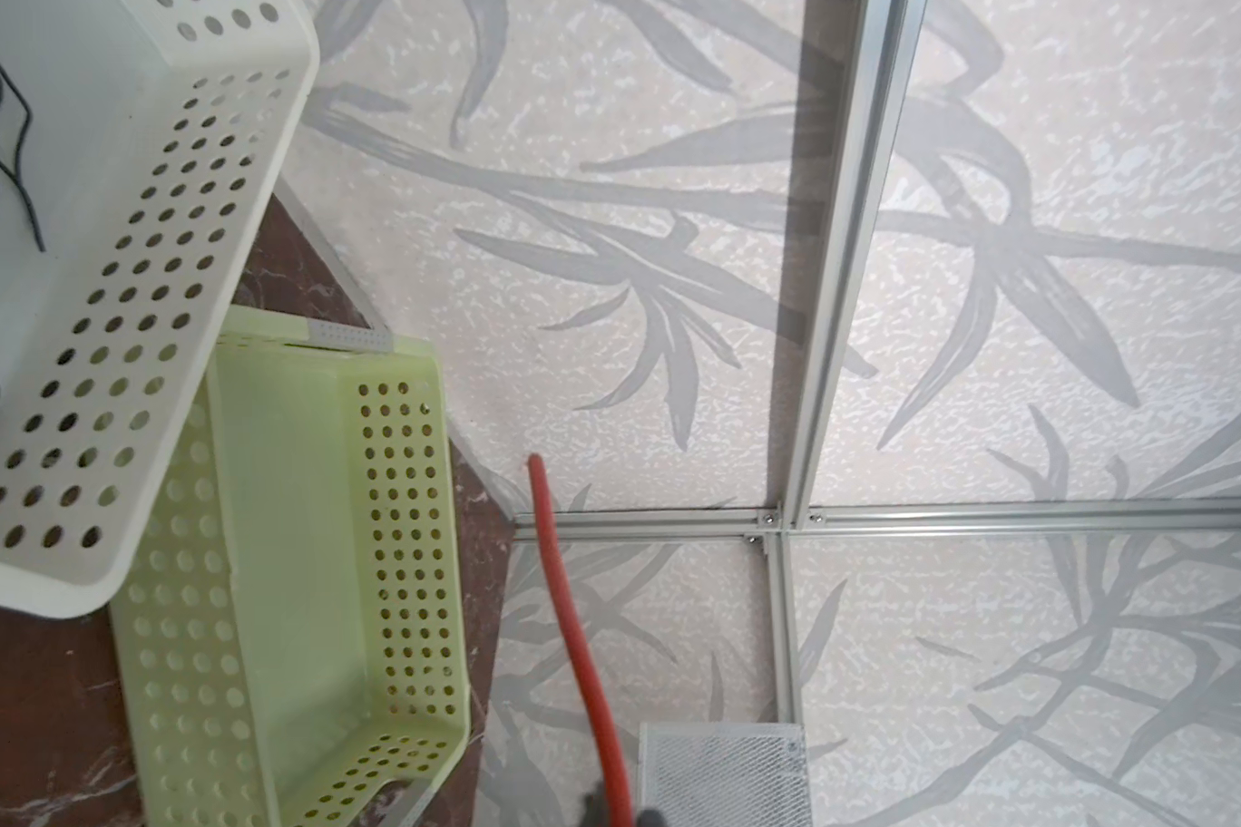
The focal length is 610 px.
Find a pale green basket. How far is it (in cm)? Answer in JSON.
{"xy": [288, 601], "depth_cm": 40.3}
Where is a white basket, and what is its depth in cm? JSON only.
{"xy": [154, 53], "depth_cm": 31.3}
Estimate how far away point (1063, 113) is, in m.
0.383
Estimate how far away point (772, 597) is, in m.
0.801
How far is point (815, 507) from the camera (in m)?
0.842
